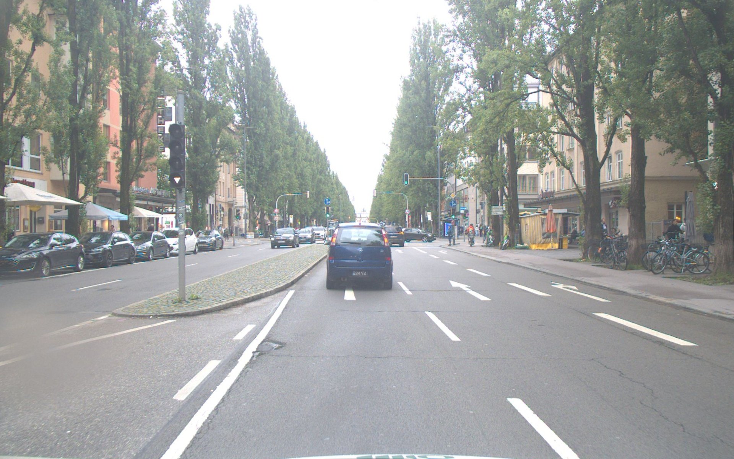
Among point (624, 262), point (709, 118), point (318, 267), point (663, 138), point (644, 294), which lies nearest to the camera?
point (644, 294)

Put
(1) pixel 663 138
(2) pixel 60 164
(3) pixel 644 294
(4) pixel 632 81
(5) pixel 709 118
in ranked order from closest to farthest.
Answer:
(3) pixel 644 294
(5) pixel 709 118
(1) pixel 663 138
(4) pixel 632 81
(2) pixel 60 164

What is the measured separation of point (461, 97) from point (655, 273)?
33.0 meters

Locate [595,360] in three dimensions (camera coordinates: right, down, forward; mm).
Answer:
(2644, 1521, 7340)

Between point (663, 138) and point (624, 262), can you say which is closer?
point (663, 138)

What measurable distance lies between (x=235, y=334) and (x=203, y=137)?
51629 millimetres

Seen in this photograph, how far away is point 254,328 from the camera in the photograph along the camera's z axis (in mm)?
9372

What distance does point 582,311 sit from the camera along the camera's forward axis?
11.7 meters

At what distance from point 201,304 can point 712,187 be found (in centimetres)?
1478

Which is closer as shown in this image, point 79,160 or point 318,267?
point 318,267

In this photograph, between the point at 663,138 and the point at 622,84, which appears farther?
the point at 622,84

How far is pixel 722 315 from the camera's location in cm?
1149

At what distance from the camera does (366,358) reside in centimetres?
728

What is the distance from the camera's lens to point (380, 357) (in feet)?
24.4

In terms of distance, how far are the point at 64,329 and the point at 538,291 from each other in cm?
1043

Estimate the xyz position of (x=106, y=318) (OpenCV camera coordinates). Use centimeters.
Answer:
(-436, 144, 1012)

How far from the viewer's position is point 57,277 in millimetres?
21134

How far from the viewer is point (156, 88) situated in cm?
4225

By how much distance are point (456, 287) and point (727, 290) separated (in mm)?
6408

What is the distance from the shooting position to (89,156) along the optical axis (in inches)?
1349

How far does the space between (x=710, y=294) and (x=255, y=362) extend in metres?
11.4

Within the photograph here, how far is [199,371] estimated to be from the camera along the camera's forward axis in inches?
255

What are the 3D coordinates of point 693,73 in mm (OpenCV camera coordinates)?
(9255, -4190, 17816)
